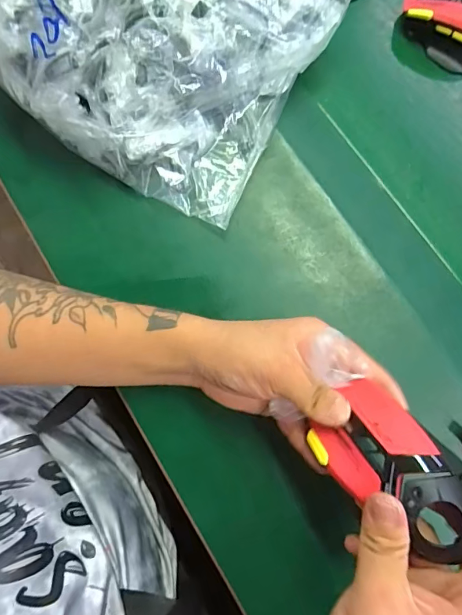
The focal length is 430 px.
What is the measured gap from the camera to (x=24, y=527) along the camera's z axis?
0.29 m

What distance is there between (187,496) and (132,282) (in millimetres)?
188

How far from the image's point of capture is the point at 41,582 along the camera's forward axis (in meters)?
0.28

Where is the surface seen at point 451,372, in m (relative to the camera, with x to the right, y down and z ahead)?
(0.184, 0.054, 0.355)

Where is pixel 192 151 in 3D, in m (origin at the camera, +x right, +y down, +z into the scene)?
(-0.036, -0.146, 0.393)

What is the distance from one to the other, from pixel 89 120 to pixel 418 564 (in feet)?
1.32

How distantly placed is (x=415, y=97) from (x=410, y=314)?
0.23 metres

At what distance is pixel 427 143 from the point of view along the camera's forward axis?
407 millimetres

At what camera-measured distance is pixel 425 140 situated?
0.41 metres

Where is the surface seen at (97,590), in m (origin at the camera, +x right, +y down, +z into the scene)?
(-0.091, 0.194, 0.305)

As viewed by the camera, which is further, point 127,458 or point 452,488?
point 127,458

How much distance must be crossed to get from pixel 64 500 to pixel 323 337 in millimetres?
225

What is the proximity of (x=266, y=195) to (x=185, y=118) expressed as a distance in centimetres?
10.1

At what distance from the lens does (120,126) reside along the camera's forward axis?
0.36 meters

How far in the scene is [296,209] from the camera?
39.0 cm

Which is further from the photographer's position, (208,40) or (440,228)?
(440,228)

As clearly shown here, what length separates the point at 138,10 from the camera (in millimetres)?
350

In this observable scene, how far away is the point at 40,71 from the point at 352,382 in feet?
1.13

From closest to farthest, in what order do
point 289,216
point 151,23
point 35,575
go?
1. point 35,575
2. point 151,23
3. point 289,216

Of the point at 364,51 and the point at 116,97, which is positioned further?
the point at 364,51

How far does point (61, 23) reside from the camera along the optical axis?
12.86 inches

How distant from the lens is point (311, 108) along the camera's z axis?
0.41m

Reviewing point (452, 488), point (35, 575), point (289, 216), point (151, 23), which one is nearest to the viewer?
point (452, 488)
